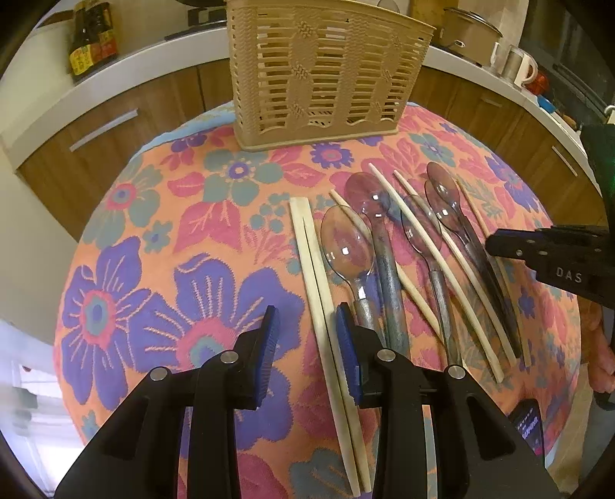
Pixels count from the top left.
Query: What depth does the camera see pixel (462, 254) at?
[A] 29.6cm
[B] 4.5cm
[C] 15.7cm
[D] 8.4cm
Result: C
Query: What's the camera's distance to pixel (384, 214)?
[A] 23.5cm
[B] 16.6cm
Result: B
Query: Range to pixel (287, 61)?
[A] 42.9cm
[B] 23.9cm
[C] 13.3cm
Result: C
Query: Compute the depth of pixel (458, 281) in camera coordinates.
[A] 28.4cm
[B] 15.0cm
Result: B
